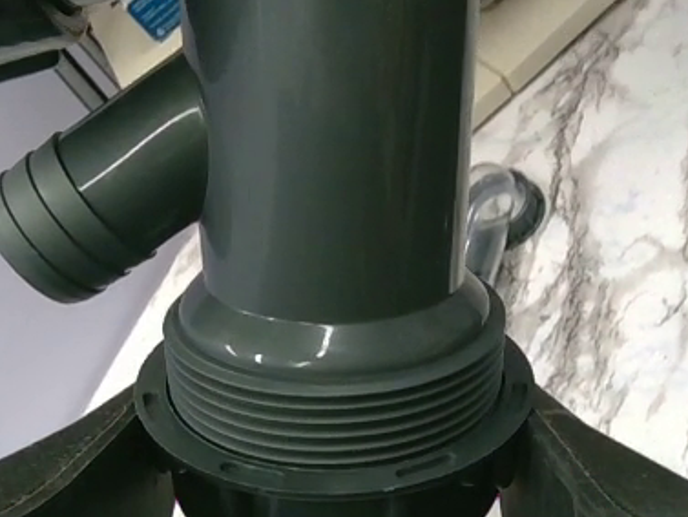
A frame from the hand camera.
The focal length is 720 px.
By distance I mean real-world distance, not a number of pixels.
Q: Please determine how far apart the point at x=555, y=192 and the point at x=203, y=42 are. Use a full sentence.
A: The actual distance between the point at x=555, y=192 and the point at x=203, y=42 is close to 48.5 centimeters.
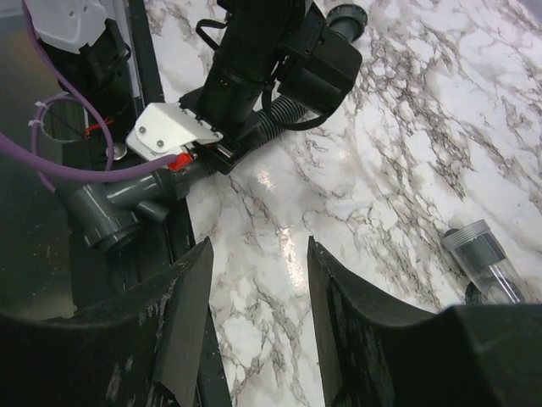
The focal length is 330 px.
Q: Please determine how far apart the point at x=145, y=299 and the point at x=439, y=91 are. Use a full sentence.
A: The actual distance between the point at x=145, y=299 and the point at x=439, y=91 is close to 59.9 centimeters.
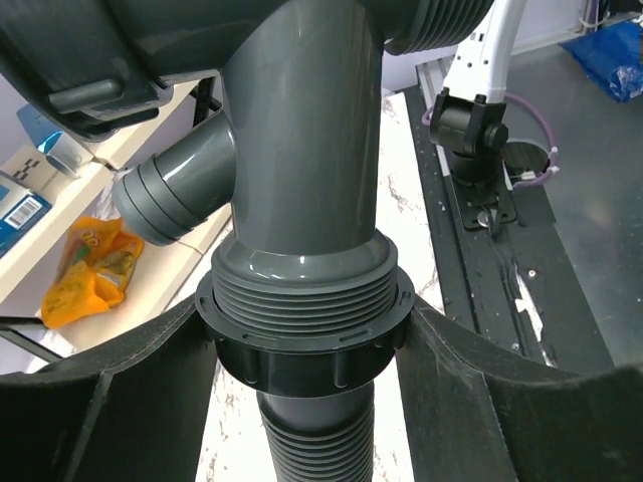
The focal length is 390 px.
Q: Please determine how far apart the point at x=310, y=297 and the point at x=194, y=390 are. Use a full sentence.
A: The actual distance between the point at x=310, y=297 and the point at x=194, y=390 is close to 4.5 centimeters.
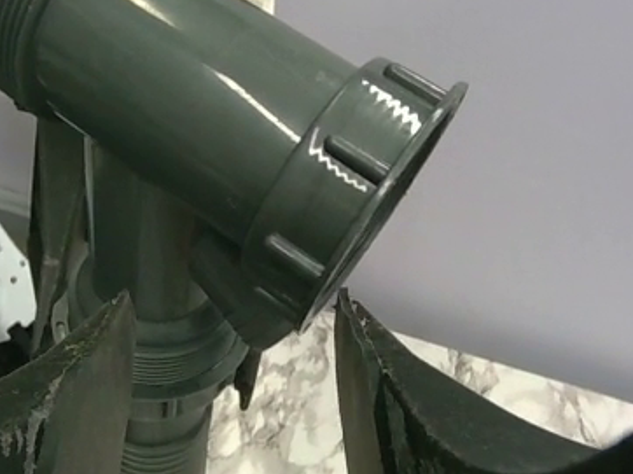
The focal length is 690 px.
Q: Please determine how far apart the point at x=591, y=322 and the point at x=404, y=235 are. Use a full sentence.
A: The actual distance between the point at x=591, y=322 and the point at x=404, y=235 is close to 24.9 centimeters.
